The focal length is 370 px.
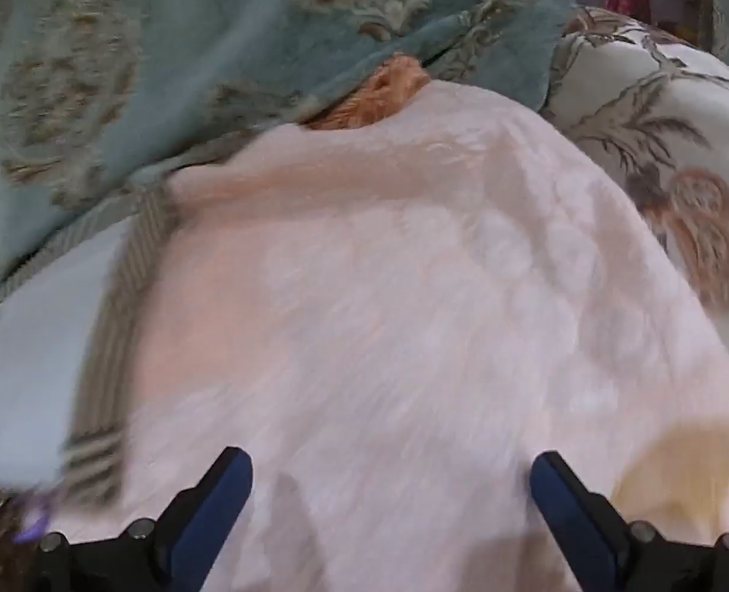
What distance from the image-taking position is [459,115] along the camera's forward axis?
22.2 cm

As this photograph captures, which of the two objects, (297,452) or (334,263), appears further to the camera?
(334,263)

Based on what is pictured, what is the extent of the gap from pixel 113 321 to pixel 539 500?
0.760ft

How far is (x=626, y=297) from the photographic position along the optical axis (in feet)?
0.45

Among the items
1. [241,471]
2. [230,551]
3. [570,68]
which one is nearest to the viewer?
[241,471]

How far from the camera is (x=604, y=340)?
13.8 centimetres

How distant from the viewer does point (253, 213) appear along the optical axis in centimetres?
22.6

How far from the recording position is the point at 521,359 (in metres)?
0.15

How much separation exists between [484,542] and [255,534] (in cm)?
9.3

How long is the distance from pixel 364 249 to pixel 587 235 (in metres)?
0.12

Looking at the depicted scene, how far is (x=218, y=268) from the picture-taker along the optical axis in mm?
235

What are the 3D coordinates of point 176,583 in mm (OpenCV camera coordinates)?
(-43, 60, 53)

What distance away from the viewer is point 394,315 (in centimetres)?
17.6

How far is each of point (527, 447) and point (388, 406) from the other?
60mm

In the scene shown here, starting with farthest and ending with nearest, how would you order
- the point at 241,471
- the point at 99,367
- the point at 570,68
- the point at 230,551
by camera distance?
the point at 570,68
the point at 99,367
the point at 230,551
the point at 241,471

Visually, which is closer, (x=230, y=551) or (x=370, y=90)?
(x=230, y=551)

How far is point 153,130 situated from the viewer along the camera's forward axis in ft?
0.86

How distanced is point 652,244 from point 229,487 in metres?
0.21

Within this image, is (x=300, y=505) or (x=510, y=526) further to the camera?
(x=300, y=505)

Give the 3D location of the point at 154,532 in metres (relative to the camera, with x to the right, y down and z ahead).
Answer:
(-0.050, 0.051, 0.060)

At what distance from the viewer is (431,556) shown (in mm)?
102

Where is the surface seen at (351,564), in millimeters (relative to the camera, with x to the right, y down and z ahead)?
(-6, 97, 107)

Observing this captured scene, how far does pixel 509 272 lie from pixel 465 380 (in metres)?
0.07
